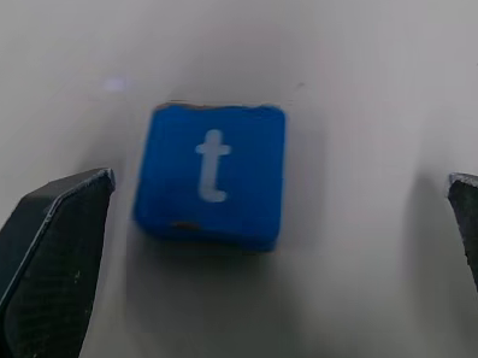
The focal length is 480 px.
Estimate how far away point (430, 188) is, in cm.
10.5
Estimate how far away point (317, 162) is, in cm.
10.9
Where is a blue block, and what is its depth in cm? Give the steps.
Location: (212, 168)
Opposite edges: (141, 170), (281, 179)
Size in pixels = √((281 − 141)² + (179 − 170)²) = 140 px
Physical size ≈ 2.8 cm
Distance from the camera = focal length × physical size ÷ size in pixels = 480 × 2.8 ÷ 140 = 9.6 cm
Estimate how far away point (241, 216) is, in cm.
9.1
